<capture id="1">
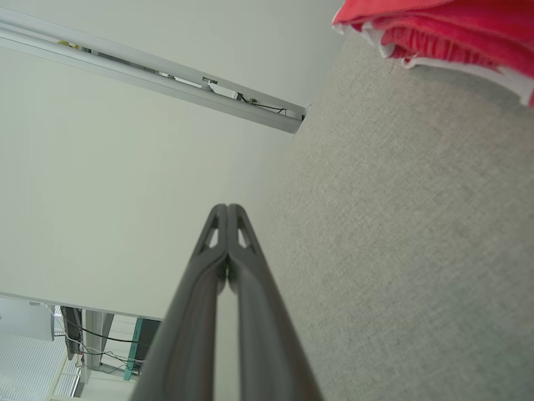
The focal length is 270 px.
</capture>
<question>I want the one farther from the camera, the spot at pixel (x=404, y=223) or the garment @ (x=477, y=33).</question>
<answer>The spot at pixel (x=404, y=223).</answer>
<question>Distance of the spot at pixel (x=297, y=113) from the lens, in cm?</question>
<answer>68.2 cm.</answer>
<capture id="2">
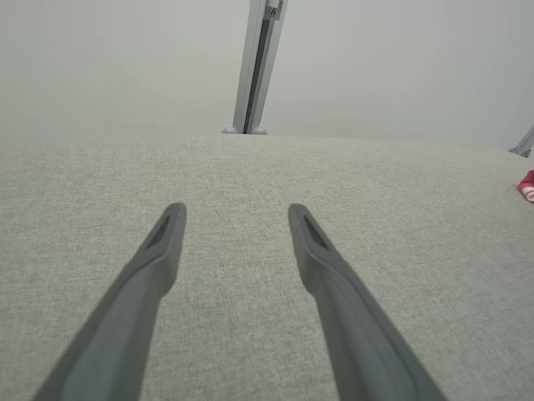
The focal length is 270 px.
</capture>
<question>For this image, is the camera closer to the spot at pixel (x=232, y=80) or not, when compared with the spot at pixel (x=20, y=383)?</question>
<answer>No.</answer>
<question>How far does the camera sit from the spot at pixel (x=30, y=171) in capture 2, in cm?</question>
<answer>20.3 cm.</answer>
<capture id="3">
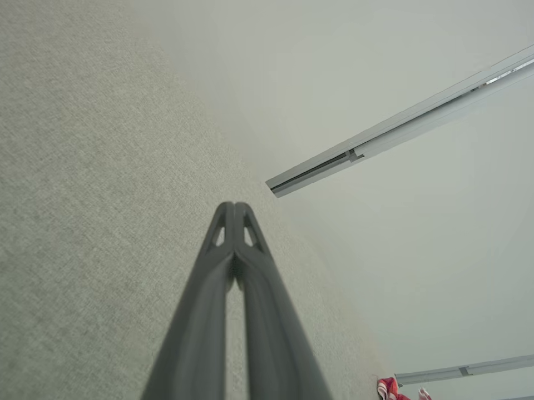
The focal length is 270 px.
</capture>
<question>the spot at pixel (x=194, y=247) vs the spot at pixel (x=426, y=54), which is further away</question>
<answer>The spot at pixel (x=426, y=54).</answer>
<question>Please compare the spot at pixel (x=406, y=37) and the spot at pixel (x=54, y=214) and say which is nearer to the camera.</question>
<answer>The spot at pixel (x=54, y=214).</answer>
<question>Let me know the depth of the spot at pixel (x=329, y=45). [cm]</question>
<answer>58.4 cm.</answer>
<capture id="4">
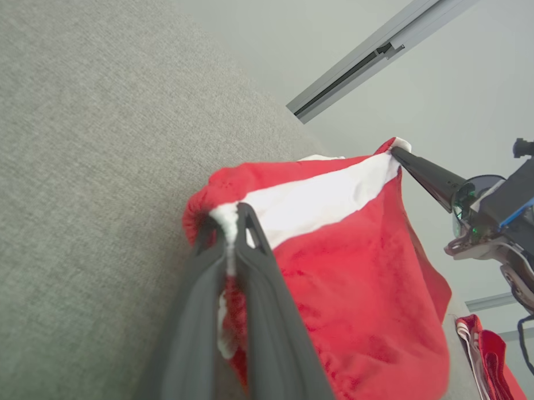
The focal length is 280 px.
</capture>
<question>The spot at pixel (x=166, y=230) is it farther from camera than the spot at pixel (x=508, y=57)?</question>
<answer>No.</answer>
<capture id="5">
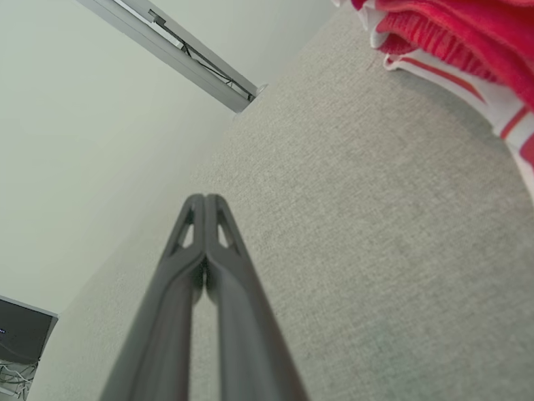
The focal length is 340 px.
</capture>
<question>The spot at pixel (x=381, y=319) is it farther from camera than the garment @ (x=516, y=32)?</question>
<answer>Yes.</answer>
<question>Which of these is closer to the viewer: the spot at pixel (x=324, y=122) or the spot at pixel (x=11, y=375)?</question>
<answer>The spot at pixel (x=324, y=122).</answer>
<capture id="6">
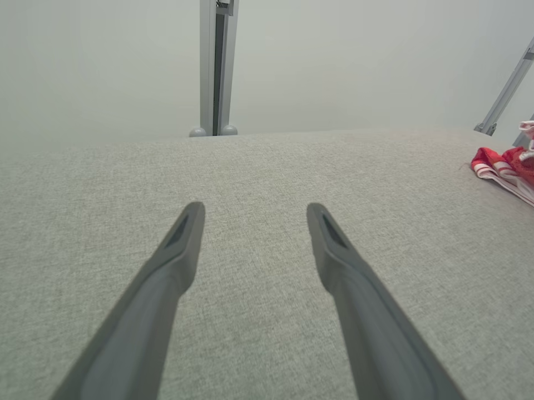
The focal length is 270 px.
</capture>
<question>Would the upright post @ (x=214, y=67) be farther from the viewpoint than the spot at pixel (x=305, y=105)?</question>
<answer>No.</answer>
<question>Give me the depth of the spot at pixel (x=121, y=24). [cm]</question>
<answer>44.1 cm.</answer>
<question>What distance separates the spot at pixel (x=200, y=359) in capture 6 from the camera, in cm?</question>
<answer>13.0 cm.</answer>
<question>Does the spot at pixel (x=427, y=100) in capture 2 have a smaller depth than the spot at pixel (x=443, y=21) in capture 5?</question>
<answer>No.</answer>
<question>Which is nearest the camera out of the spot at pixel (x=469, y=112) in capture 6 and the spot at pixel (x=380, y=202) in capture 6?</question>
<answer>The spot at pixel (x=380, y=202) in capture 6.</answer>
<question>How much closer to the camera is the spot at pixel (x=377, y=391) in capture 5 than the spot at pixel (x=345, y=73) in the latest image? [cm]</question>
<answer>52.5 cm.</answer>
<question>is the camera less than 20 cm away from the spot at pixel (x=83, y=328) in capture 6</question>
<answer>Yes.</answer>
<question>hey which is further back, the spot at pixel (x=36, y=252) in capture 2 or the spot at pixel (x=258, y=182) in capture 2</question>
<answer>The spot at pixel (x=258, y=182) in capture 2.</answer>
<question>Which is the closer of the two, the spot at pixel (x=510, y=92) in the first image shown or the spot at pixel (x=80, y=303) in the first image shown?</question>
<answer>The spot at pixel (x=510, y=92) in the first image shown.</answer>
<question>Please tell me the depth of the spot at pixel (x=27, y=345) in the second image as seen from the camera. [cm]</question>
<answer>11.2 cm.</answer>
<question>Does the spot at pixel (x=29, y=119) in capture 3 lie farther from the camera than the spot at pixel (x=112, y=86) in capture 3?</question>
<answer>No.</answer>
